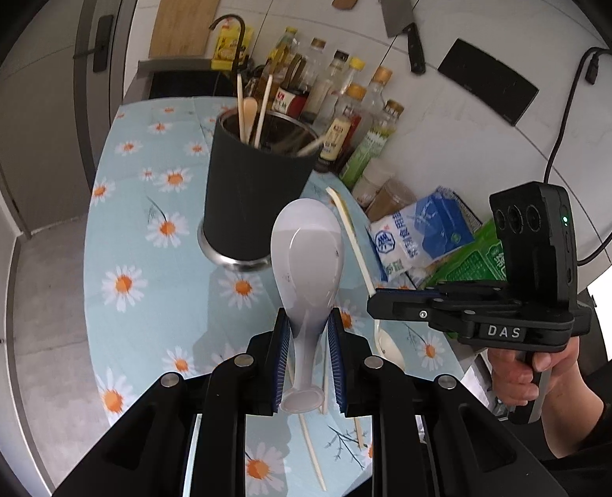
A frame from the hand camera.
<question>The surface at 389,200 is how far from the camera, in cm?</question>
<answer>I'd say 39.9 cm.</answer>
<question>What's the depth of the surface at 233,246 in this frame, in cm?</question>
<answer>It's 26.8 cm away.</answer>
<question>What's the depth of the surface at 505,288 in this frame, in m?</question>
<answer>Estimated at 0.146 m.</answer>
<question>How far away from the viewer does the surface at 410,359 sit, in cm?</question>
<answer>29.6 cm from the camera.</answer>
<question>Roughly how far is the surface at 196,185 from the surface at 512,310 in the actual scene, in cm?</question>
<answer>approx 41.4 cm</answer>
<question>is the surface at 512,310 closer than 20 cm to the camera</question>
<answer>yes</answer>
